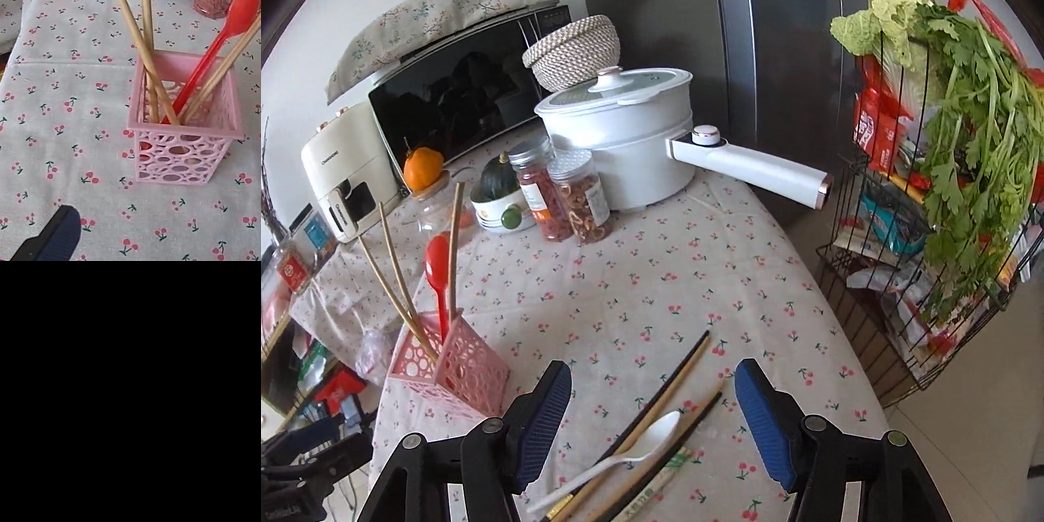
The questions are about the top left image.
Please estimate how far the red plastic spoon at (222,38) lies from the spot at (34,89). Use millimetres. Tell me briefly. Close to 221 millimeters.
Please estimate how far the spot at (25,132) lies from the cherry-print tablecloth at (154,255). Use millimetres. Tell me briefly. Close to 183 millimeters.
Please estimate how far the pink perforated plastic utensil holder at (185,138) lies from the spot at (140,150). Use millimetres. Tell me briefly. Close to 37 millimeters.
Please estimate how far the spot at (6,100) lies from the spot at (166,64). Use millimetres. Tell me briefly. Close to 202 millimeters.
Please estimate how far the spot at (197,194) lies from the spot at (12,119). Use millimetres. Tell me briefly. Close to 215 millimeters.
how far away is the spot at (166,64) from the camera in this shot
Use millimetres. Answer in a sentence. I'd say 217 millimeters.
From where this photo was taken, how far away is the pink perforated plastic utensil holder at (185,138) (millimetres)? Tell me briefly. 190 millimeters.
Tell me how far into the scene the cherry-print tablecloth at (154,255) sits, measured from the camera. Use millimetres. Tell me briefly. Approximately 224 millimeters.
